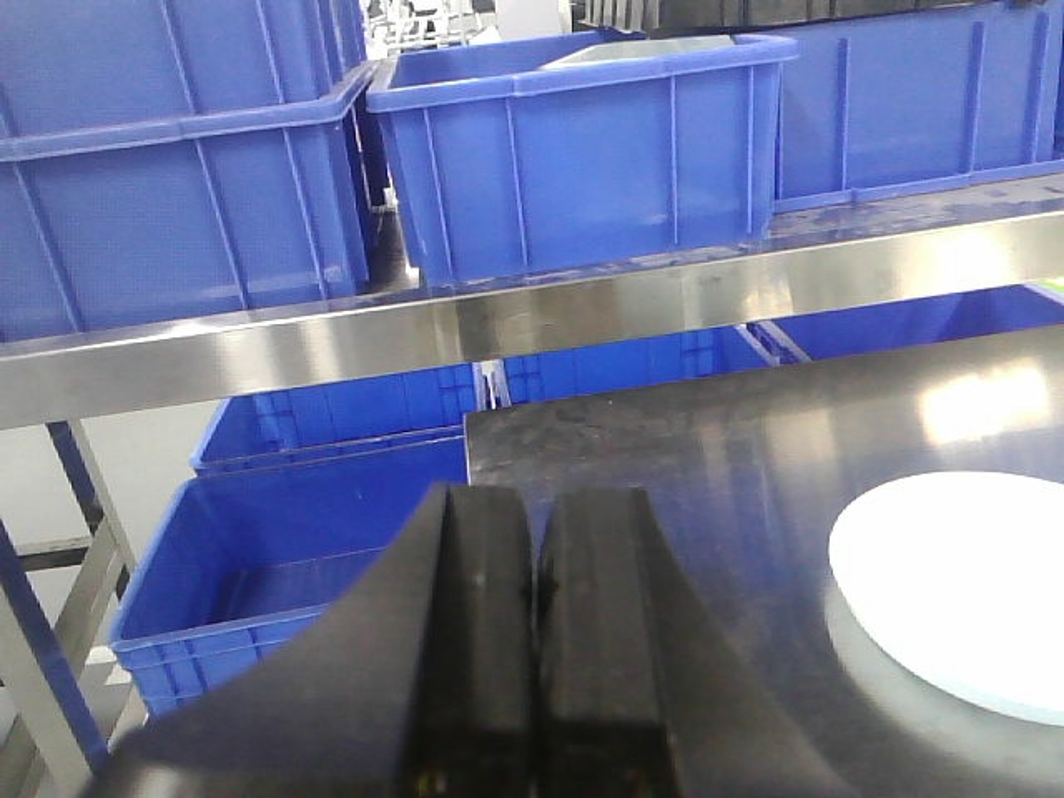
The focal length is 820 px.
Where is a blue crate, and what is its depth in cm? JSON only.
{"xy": [526, 170], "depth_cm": 67.6}
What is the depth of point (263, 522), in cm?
116.2
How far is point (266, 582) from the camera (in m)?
1.159
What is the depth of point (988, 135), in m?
0.815
